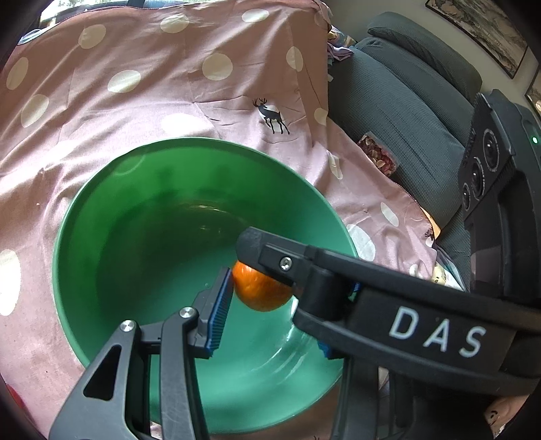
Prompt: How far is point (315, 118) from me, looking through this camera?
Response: 0.478 meters

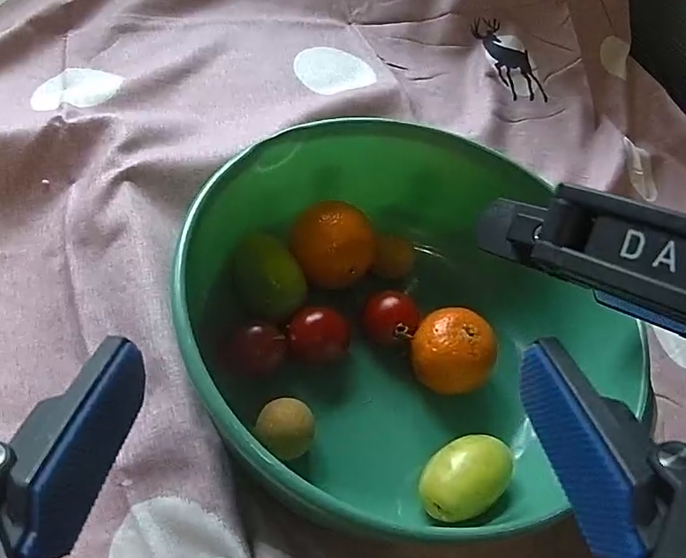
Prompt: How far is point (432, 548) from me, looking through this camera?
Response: 0.218 meters

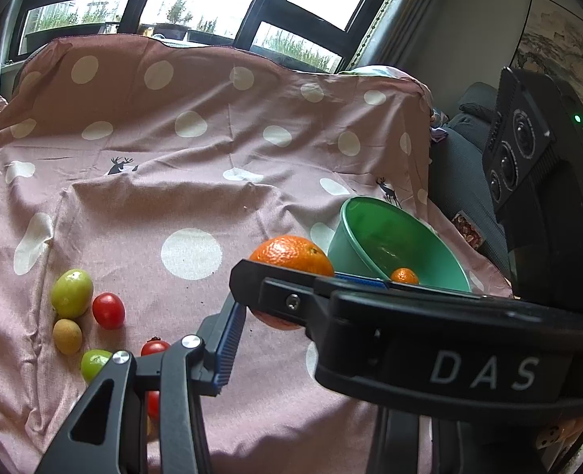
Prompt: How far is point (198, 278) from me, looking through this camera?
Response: 0.228 meters

